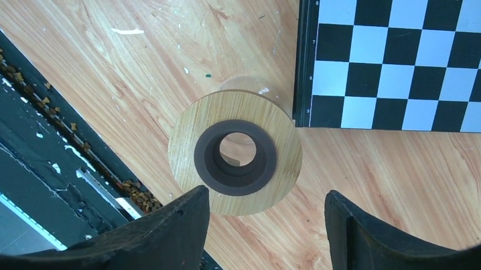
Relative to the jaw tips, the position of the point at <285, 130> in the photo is higher.
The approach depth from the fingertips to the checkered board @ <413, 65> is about 18.9 cm.
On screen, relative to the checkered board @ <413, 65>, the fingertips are lower.
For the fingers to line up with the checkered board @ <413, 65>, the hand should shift 14.9 cm to the right.
